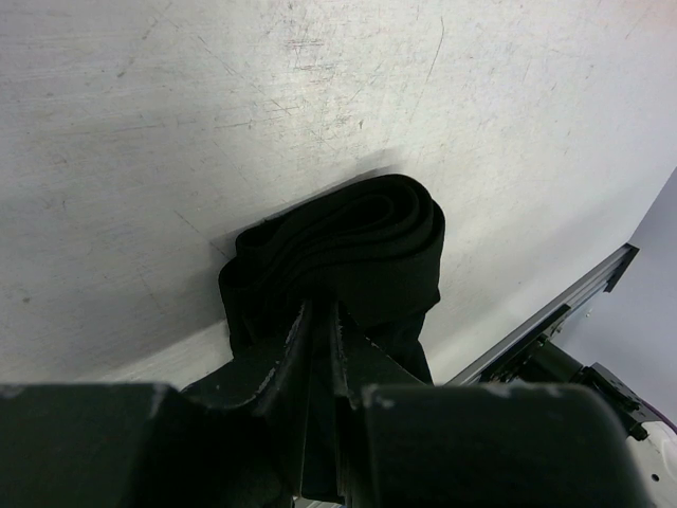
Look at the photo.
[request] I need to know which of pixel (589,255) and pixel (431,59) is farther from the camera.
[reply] Pixel (589,255) is further.
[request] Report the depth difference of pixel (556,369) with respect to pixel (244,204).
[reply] Roughly 36.6 centimeters.
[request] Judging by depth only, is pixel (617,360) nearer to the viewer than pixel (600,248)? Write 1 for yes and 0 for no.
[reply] 0
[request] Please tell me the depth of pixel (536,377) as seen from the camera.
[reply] Depth: 50.7 centimeters.
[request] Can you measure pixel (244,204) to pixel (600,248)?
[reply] Straight line: 53.1 centimeters.
